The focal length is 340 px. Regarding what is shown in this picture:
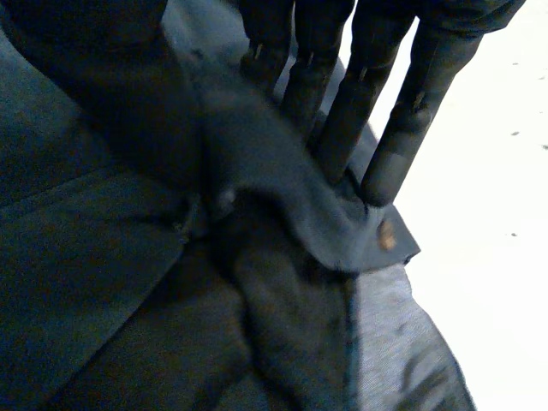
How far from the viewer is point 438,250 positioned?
43.9 centimetres

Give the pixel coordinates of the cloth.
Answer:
[282, 196]

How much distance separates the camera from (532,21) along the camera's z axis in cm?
43.7

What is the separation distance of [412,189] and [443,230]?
0.251ft

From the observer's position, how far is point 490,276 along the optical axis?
1.508ft

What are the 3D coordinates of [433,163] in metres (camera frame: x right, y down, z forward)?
(0.245, -0.058, 0.506)

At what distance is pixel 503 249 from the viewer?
45.2 centimetres

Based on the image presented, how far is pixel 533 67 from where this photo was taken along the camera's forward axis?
17.14 inches

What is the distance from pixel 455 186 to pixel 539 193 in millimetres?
96

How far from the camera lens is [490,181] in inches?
18.19

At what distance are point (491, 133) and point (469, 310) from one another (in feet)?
0.799

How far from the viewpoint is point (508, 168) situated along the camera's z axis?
45.0 cm

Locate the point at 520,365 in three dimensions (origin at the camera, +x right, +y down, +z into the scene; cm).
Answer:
(30.7, 20.0, 41.1)

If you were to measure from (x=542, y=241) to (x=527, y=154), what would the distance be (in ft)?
0.371

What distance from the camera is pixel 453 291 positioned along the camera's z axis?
391mm
